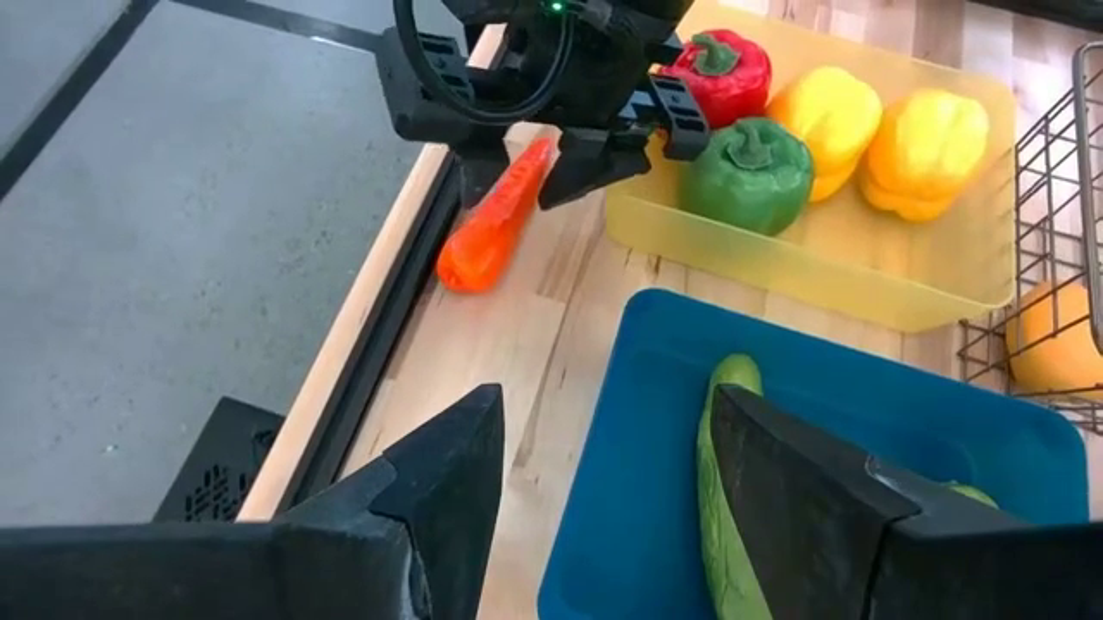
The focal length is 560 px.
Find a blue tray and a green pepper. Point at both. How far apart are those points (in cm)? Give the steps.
Blue tray: at (974, 438), depth ~ 35.1 cm
Green pepper: at (745, 190), depth ~ 34.2 cm
Gap across the image ~ 21.6 cm
Depth gap = 35.1 - 34.2 = 0.9 cm
Distance = sqrt(gap across the image**2 + depth gap**2) = sqrt(21.6**2 + 0.9**2) = 21.6 cm
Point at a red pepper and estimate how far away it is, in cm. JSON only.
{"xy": [721, 66], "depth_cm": 37.0}
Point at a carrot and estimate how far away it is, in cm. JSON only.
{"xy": [476, 252], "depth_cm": 36.0}
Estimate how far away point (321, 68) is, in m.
1.584
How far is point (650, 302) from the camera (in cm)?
33.4
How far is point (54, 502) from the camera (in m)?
1.105
